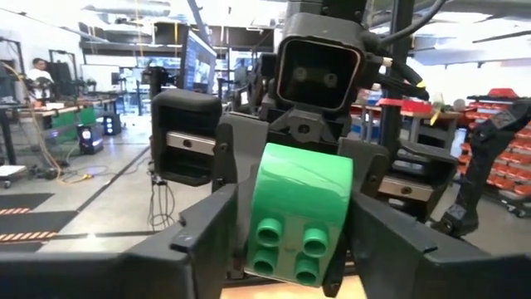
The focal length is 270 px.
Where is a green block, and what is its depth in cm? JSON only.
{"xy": [301, 196], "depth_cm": 9.1}
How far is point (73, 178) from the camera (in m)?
3.408
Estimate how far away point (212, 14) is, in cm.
467.6
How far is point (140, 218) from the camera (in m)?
2.554
